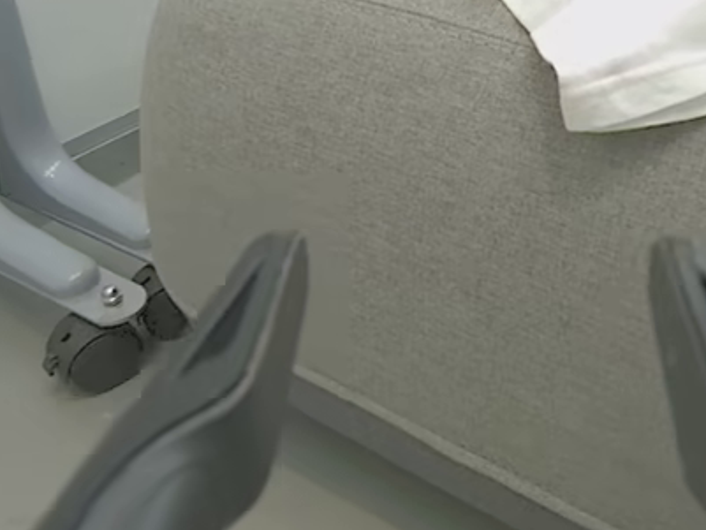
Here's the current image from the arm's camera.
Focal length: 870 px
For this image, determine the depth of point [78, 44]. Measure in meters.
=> 0.746 meters
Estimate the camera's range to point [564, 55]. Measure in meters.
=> 0.312 meters
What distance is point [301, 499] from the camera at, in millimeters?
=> 570 millimeters
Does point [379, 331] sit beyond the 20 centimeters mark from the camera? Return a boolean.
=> true
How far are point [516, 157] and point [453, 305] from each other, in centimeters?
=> 8.0 centimeters
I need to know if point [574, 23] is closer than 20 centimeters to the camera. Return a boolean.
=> false
